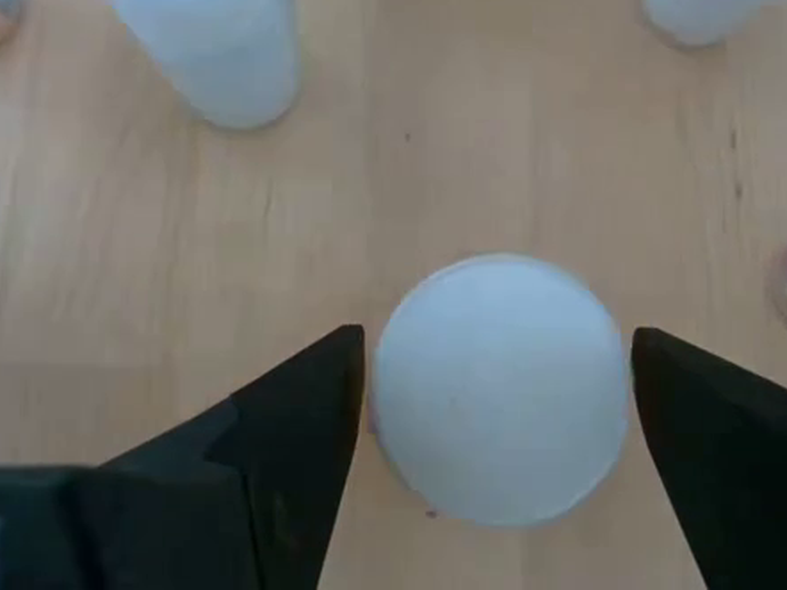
For the round white cap, the width is 4.3 cm.
The camera is separated from the round white cap by 9.3 cm.
